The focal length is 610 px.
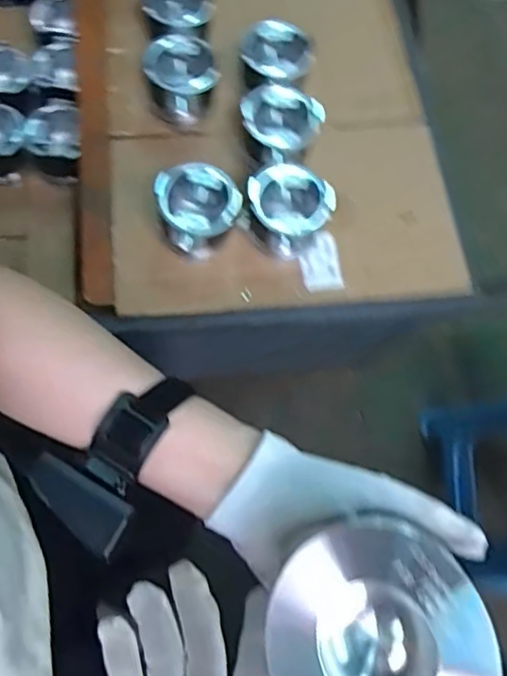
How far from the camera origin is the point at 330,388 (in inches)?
59.82

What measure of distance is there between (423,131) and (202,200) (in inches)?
13.60

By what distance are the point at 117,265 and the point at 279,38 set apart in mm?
400

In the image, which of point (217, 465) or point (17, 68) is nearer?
point (217, 465)

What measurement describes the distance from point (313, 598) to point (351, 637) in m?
0.030

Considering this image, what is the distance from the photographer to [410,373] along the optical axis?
1.490 metres

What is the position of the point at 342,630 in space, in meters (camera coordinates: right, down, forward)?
(0.038, 0.127, 0.302)

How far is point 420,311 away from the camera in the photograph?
2.811 ft

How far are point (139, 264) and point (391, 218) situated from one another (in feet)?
1.191

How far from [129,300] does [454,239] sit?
0.454 m

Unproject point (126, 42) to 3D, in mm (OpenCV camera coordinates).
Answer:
(-208, -483, 909)

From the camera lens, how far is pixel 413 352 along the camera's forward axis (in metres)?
1.487

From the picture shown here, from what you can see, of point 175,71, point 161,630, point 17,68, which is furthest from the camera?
point 17,68

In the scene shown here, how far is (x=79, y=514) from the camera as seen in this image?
0.380 m

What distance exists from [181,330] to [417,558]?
1.823ft

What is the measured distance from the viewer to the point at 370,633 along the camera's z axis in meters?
0.312

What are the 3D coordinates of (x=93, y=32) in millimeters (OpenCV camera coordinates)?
(-267, -512, 928)

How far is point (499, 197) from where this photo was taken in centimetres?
150.3

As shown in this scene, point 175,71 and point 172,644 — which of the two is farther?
point 175,71

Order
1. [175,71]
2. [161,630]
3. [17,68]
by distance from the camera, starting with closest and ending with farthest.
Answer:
1. [161,630]
2. [175,71]
3. [17,68]

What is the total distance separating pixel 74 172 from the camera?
87.4 centimetres

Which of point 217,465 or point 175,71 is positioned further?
point 175,71

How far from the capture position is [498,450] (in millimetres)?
1475
